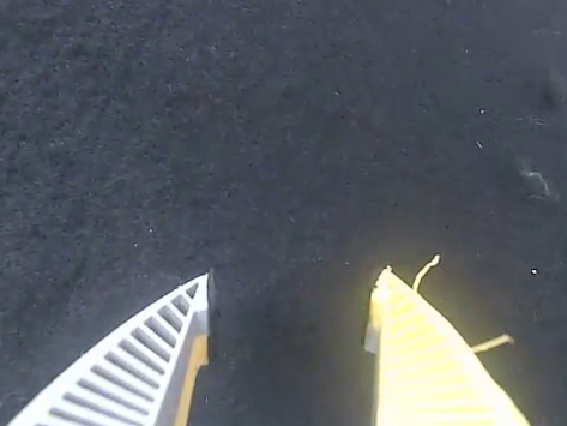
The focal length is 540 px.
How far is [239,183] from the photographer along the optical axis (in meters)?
0.213

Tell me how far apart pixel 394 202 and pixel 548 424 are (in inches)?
3.94

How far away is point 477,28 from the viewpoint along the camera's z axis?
0.976 ft

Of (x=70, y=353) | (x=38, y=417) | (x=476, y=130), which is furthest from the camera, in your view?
(x=476, y=130)

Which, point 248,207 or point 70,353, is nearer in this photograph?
point 70,353

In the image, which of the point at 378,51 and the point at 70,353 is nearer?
the point at 70,353

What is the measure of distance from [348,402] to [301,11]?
18.0 centimetres

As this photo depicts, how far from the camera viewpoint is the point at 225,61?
0.779 feet

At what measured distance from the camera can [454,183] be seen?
244mm

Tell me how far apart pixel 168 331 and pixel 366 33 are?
0.209 metres

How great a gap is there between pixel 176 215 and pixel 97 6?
0.101 metres

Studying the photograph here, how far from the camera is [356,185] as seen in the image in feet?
0.750

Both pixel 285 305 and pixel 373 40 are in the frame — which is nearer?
pixel 285 305

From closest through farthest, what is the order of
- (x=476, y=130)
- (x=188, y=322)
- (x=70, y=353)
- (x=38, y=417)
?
(x=38, y=417) < (x=188, y=322) < (x=70, y=353) < (x=476, y=130)

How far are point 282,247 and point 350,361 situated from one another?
48 millimetres

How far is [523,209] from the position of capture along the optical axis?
0.249m

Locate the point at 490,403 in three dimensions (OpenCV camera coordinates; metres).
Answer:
(0.033, 0.030, 0.088)

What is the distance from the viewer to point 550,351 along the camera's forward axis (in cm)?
21.9

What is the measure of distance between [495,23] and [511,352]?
0.184m

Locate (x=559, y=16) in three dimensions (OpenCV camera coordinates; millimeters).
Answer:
(160, -114, 323)

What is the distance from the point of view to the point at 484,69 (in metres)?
0.285

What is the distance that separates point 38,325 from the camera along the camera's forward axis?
16.8 cm

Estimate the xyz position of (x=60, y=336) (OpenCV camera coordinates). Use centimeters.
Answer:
(-7.0, 3.8, 16.9)
